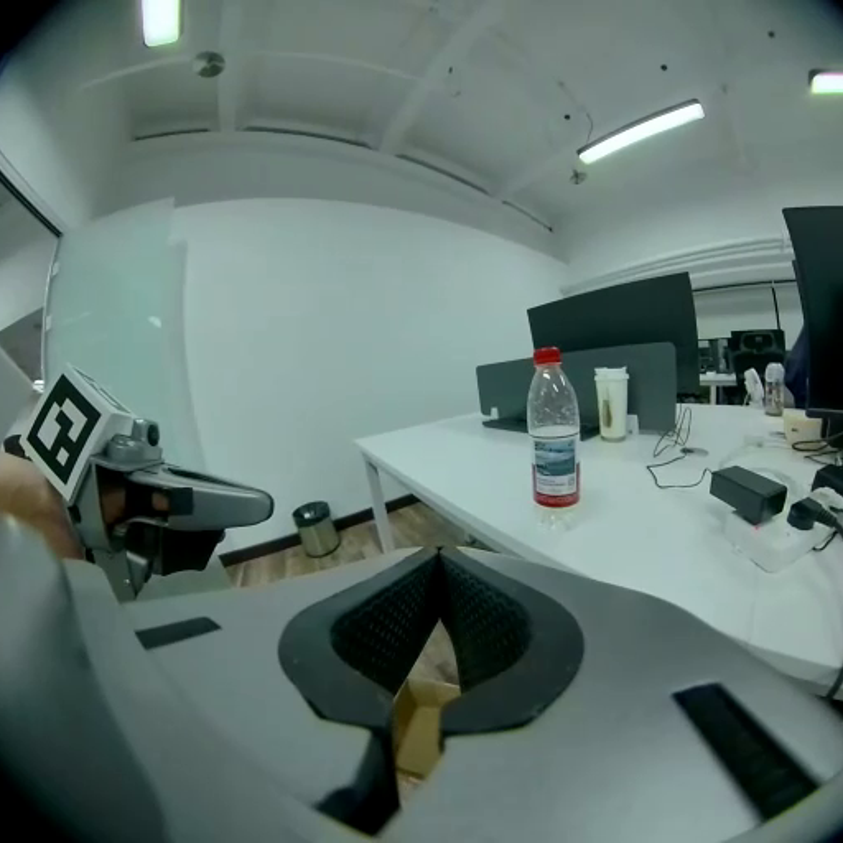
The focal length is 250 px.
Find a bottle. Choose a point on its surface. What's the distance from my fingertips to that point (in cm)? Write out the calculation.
Where the fingertips would meet: pixel (433, 540), depth: about 10.7 cm
Bottle: pixel (552, 395), depth: about 27.3 cm
Forward = object depth - fingertip depth = 27.3 - 10.7 = 16.6 cm
Right of the fingertips: about 12.5 cm
Down from the fingertips: about -8.4 cm
Total distance = sqrt(forward^2 + right^2 + down^2) = sqrt(16.6^2 + 12.5^2 + (-8.4)^2) = 22.4 cm
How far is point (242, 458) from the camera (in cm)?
128.2
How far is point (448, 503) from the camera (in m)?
0.432
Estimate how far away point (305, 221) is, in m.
1.332
